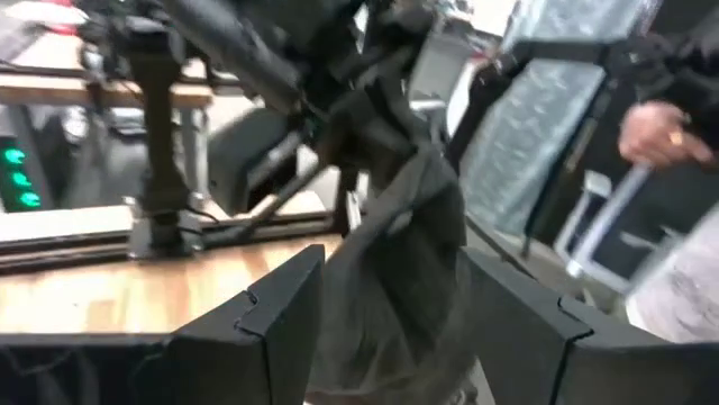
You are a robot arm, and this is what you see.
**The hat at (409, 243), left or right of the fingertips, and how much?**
Right 1.7 cm.

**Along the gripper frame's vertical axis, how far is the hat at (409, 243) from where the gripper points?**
Down 3.6 cm.

